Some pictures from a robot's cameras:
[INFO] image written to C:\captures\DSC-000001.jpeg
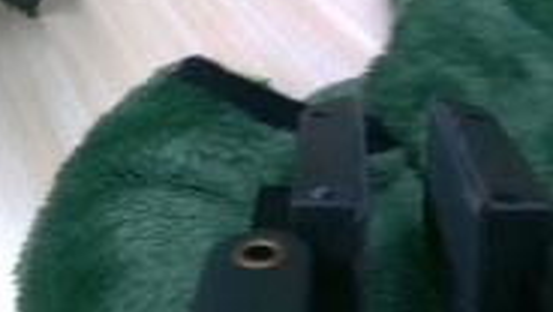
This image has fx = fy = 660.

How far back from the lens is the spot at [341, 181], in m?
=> 0.077 metres.
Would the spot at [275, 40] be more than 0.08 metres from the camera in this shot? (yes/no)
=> Yes.
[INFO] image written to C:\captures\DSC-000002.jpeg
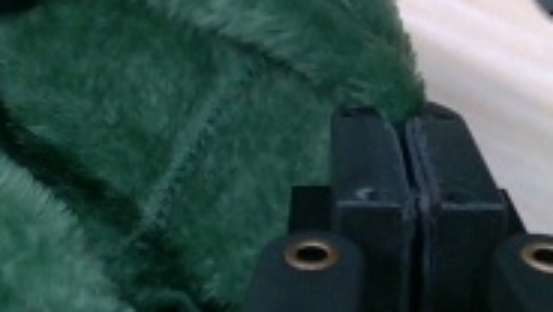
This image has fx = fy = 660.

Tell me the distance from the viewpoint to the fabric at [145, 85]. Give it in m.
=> 0.150 metres.
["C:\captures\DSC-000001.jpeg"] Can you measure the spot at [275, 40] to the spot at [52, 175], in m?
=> 0.076 metres.
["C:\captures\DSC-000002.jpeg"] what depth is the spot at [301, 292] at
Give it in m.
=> 0.064 metres.
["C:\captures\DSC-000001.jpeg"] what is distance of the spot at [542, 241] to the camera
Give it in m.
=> 0.070 metres.
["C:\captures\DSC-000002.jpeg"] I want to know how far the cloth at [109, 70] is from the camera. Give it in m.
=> 0.153 metres.
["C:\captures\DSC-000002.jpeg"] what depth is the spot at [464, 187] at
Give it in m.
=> 0.075 metres.
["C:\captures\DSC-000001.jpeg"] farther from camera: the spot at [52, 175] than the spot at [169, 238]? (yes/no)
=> Yes.
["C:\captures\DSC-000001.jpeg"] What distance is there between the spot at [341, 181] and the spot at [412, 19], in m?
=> 0.078 metres.
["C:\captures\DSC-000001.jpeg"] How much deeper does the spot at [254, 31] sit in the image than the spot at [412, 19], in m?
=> 0.062 metres.
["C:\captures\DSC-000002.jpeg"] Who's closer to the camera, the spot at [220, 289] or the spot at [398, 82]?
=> The spot at [398, 82].
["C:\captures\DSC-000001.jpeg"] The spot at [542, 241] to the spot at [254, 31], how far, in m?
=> 0.148 metres.
